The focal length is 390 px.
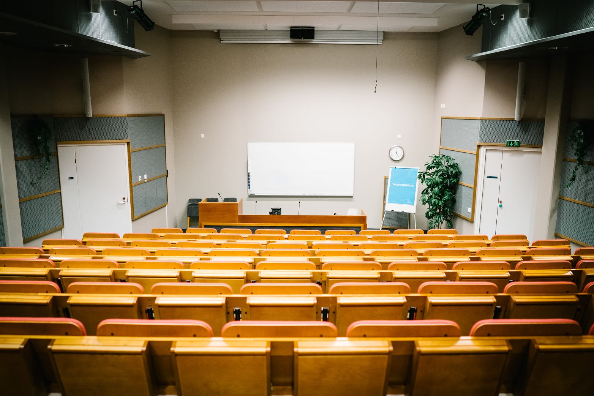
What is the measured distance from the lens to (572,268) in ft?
14.1

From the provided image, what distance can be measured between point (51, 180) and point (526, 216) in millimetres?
9656

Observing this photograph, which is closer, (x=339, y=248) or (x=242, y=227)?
(x=339, y=248)

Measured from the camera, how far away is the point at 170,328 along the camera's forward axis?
91.3 inches

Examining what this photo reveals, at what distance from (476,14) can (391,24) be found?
209 centimetres

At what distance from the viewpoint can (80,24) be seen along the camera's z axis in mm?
6242

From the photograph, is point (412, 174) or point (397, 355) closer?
point (397, 355)

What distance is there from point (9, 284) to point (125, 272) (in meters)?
0.90

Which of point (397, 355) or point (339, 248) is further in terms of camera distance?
point (339, 248)

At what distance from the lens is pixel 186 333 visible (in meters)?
2.33

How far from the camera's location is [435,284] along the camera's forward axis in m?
3.31

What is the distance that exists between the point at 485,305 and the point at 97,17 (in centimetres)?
731

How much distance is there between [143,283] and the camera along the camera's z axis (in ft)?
12.1

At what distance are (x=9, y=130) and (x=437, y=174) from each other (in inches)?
338

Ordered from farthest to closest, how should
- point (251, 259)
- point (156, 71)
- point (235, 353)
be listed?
point (156, 71)
point (251, 259)
point (235, 353)

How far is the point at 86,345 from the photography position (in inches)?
85.7

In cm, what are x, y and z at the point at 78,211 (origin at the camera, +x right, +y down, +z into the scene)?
(-463, 28, 820)

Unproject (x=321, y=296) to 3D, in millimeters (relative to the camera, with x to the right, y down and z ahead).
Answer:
(191, 771, 3027)

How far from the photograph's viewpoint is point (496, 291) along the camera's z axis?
11.1ft

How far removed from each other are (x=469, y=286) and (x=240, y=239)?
3771mm

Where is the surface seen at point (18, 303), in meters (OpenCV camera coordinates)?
(-2.07, 0.79, 2.88)

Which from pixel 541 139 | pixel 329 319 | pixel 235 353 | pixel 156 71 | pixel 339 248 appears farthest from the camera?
pixel 156 71

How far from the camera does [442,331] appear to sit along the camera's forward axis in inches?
91.2
